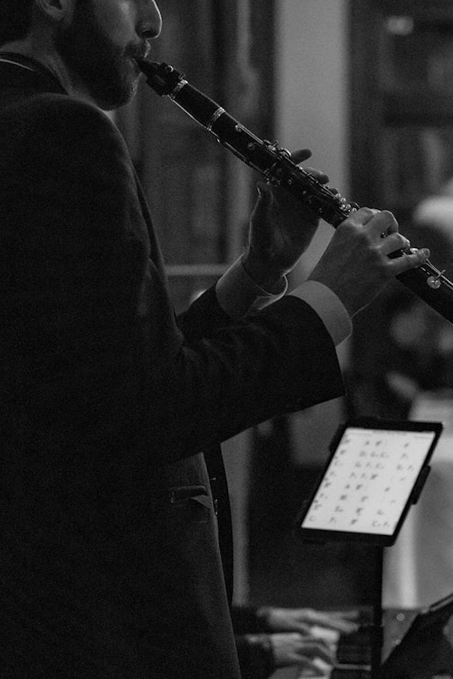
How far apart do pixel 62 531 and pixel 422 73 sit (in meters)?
6.86

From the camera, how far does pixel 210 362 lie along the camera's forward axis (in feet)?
5.13

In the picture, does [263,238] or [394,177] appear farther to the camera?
[394,177]

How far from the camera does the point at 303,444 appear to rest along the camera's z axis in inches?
300

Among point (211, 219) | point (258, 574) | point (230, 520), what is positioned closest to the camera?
point (230, 520)

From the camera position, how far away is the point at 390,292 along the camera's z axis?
7623 mm

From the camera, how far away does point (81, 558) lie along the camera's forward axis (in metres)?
1.61

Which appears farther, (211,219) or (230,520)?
(211,219)

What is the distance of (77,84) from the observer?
67.4 inches

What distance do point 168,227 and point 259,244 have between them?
2.61 metres

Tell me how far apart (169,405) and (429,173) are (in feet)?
22.3

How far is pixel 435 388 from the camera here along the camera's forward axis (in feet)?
24.6

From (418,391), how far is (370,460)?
5.07 metres

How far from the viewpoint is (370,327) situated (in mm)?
7804

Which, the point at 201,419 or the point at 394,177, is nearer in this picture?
the point at 201,419

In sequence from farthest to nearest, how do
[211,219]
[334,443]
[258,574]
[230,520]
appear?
[258,574], [211,219], [334,443], [230,520]

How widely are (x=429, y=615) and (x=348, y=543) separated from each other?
18 centimetres

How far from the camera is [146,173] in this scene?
442 cm

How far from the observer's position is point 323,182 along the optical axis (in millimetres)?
1924

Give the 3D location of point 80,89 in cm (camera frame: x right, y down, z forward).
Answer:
(-16, -28, 172)

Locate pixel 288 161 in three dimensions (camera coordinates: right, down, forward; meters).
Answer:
(0.08, -0.22, 1.89)

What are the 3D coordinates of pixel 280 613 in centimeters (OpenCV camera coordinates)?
(9, 45, 259)

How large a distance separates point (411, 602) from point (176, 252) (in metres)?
1.50
